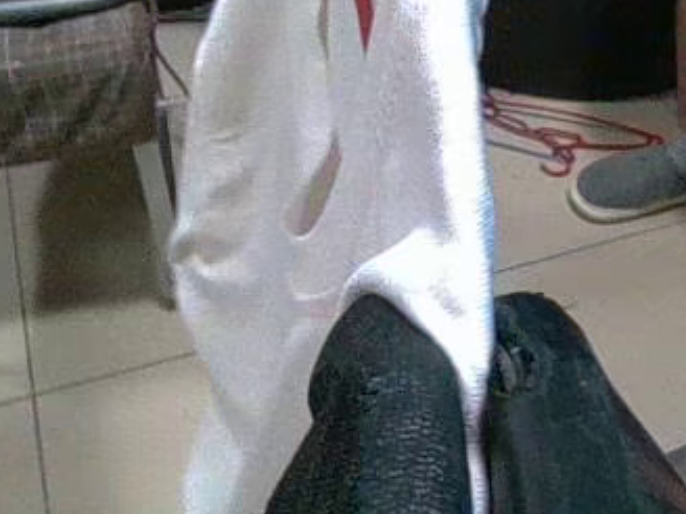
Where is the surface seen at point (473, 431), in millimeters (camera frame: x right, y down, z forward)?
(11, 15, 72)

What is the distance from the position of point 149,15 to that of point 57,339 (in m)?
0.462

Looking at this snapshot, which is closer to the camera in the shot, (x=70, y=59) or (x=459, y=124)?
(x=459, y=124)

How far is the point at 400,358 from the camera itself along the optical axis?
7.3cm

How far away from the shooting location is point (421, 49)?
8.8 cm

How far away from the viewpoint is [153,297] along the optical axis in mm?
1214

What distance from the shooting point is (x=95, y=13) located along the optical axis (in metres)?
0.930

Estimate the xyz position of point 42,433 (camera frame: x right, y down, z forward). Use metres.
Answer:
(-0.369, 0.218, 1.071)

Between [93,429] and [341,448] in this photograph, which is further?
[93,429]

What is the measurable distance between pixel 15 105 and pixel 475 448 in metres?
0.936

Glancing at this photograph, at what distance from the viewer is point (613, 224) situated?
132.1cm

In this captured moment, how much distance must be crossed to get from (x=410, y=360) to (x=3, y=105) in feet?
3.062

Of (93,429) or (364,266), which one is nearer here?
(364,266)

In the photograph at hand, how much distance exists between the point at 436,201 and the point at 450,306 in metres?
0.011

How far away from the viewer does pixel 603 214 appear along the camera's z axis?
131.1 cm

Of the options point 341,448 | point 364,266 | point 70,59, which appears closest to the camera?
point 341,448

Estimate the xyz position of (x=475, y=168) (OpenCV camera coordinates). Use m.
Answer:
(0.013, -0.009, 0.082)

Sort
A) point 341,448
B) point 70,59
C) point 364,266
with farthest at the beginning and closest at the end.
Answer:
point 70,59 > point 364,266 > point 341,448

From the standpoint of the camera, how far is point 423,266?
0.080 m

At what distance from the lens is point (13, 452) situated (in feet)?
3.456

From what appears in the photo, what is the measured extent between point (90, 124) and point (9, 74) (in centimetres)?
9.9

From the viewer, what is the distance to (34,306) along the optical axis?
47.37 inches
